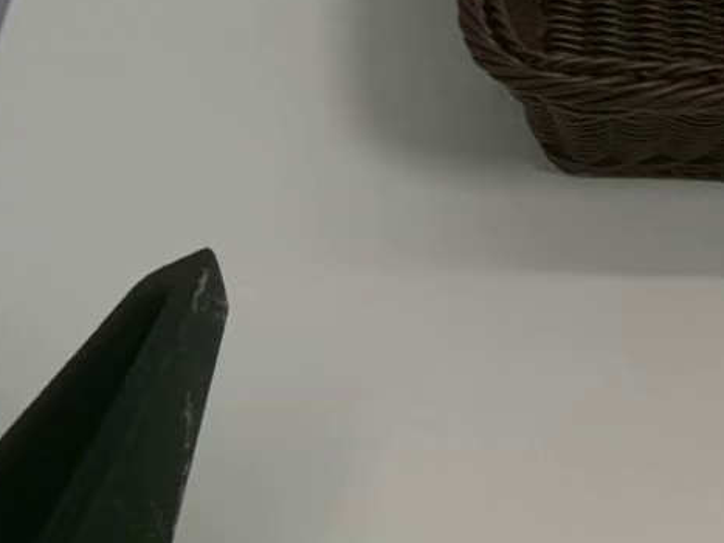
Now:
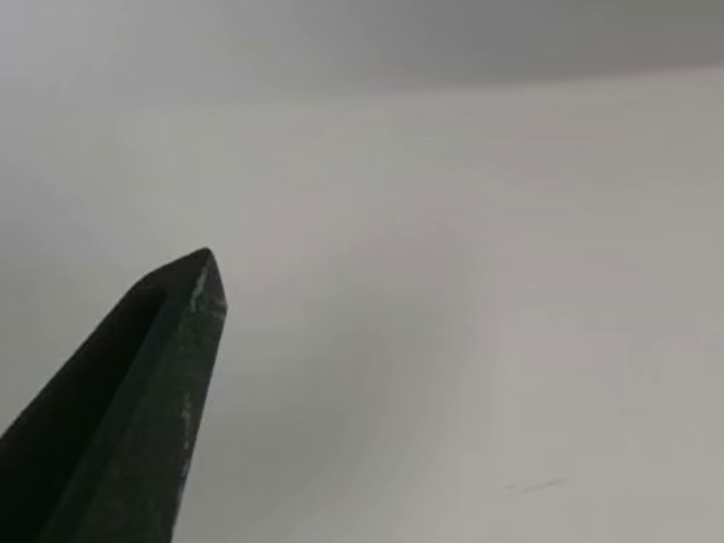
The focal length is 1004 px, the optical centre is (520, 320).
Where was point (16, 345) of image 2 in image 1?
hidden
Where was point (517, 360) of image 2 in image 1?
[597, 487]
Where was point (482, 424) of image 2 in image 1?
[567, 536]
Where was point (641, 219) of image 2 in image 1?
[700, 386]
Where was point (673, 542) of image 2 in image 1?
out of view
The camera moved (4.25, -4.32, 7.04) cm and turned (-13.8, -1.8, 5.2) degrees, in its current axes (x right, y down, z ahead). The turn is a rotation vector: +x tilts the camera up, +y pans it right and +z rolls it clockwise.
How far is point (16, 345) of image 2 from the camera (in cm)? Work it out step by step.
In image 1: hidden, so can't triangulate
Estimated depth ≈ 30.9 cm
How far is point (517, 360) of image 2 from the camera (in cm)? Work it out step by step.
In image 1: (597, 487)
Lens distortion: small
Corrected for the turn = (597, 487) rotated by (13.8, 1.8, -5.2) degrees = (632, 235)
Shift in y = 235 - 360 = -125 px
Pixels from centre = 235 - 320 = -85 px
Depth = (focal length * move down - pixels from centre * move ahead) / shift = (1004 * (-4.32) - (-85) * 7.04) / (-125) = (-4337.28 - (-598.4)) / (-125) = -3738.88 / (-125) = 29.9 cm
